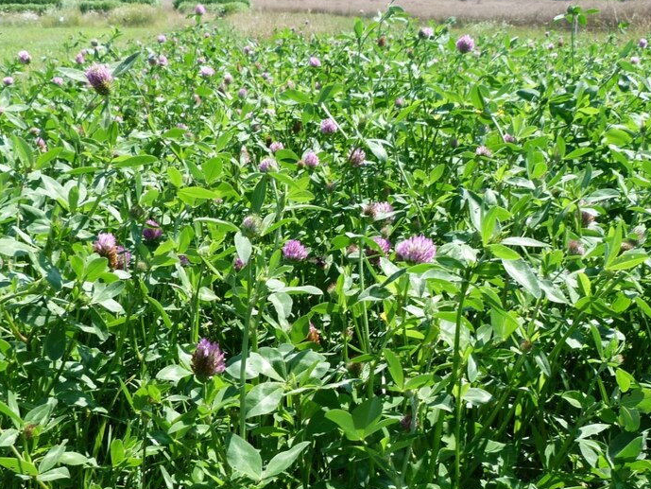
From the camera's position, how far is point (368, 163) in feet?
5.32

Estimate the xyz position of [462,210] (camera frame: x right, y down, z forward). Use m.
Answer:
(0.31, -0.08, 1.40)

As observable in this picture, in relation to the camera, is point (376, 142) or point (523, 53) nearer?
point (376, 142)

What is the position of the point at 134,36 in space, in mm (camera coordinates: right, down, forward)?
(-2827, -3076, 8908)

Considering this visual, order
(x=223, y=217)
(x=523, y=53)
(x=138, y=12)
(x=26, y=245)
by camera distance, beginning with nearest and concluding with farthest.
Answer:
1. (x=26, y=245)
2. (x=223, y=217)
3. (x=523, y=53)
4. (x=138, y=12)

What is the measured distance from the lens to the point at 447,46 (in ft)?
7.54

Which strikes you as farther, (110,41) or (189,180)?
(110,41)

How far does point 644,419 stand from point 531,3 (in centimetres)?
2751

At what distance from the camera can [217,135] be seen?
5.24 ft

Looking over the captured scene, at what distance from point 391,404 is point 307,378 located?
0.43 ft

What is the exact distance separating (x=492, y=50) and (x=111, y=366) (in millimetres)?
3449

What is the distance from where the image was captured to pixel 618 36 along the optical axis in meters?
6.81

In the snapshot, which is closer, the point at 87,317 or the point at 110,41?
the point at 87,317

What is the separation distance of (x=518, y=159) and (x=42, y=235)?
113 centimetres

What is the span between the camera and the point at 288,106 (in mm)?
2063

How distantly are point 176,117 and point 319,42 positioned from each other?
5.28ft

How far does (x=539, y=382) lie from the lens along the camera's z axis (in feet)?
3.53

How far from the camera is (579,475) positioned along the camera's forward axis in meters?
0.91

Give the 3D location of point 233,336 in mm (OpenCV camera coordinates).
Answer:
(-202, 201, 1348)

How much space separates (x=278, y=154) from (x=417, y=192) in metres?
0.32

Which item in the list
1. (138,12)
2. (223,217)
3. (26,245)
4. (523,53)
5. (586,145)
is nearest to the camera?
(26,245)

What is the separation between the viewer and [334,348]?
46.6 inches

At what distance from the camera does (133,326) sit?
3.69ft
